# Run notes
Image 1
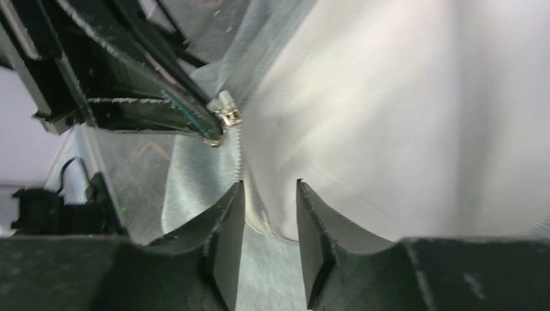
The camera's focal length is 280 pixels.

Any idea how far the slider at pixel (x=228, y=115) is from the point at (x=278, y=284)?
About 7.9 in apart.

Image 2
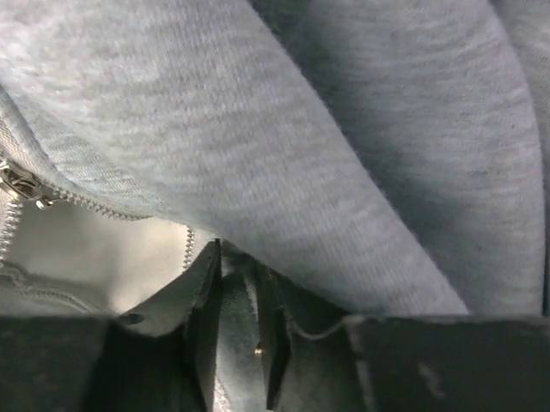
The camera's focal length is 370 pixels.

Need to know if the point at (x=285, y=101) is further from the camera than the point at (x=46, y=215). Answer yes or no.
No

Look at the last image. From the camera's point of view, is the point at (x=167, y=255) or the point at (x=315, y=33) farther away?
The point at (x=167, y=255), it's more distant.

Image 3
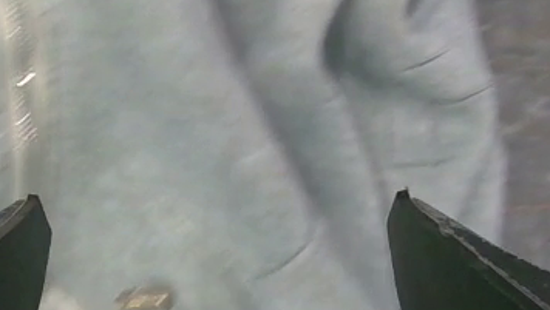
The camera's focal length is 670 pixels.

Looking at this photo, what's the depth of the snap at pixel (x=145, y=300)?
The depth is 10.4 in.

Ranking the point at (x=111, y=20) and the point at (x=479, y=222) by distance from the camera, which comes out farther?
The point at (x=479, y=222) lies farther out.

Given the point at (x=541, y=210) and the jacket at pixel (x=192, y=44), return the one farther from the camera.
That would be the point at (x=541, y=210).

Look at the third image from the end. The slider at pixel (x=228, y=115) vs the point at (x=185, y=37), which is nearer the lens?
That would be the slider at pixel (x=228, y=115).

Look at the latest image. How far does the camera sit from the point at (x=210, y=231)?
Close to 10.3 in.

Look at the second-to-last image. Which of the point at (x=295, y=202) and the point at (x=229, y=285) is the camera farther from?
I'd go with the point at (x=229, y=285).

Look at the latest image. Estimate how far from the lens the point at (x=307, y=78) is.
Close to 11.0 in.

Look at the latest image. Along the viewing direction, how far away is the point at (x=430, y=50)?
It's roughly 12.1 in from the lens.

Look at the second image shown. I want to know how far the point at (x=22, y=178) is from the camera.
That's 4.7 in.

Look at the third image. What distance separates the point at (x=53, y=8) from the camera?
9.6 in.

